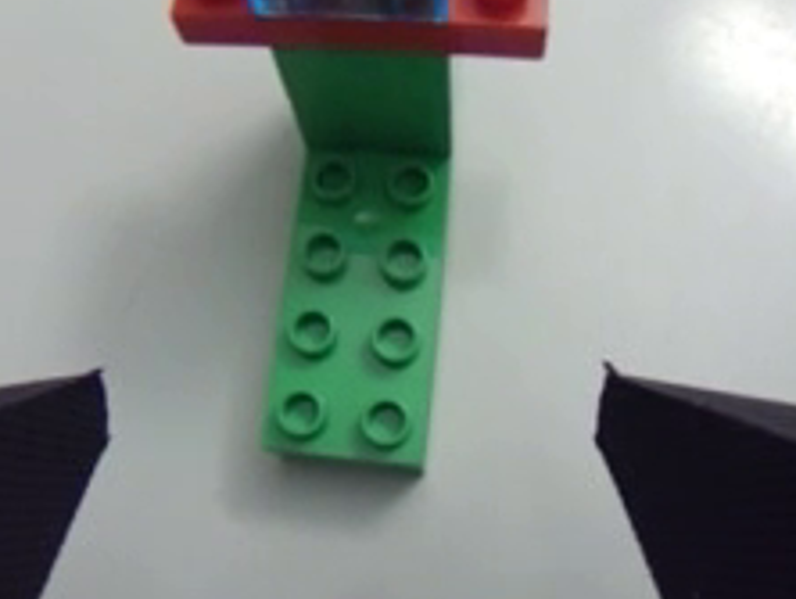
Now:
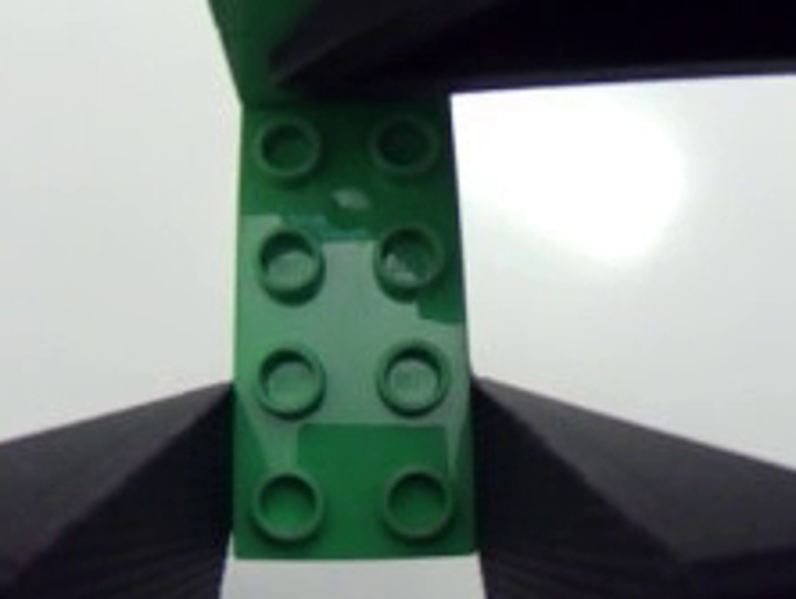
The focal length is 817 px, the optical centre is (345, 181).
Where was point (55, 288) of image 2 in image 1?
out of view
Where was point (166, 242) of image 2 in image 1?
out of view
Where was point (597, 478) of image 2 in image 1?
on the gripper
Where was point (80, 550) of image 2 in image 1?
on the gripper
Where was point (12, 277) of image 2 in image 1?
out of view
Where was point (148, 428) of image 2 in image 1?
on the gripper
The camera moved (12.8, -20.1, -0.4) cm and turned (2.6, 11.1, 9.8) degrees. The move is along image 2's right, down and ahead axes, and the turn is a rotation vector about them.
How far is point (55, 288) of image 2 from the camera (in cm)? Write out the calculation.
Same point in image 1: out of view, so can't triangulate
Depth ≈ 27.6 cm
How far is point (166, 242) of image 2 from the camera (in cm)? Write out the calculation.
Same point in image 1: out of view, so can't triangulate
Depth ≈ 28.4 cm
